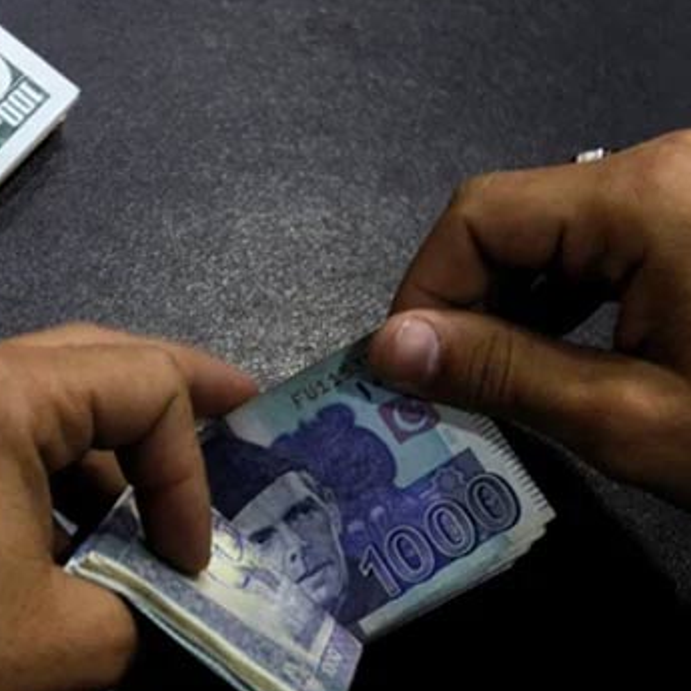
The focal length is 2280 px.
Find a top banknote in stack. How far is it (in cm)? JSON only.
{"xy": [325, 533], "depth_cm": 53.1}
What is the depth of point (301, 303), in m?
0.584
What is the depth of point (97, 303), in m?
0.581
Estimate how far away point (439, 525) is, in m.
0.533
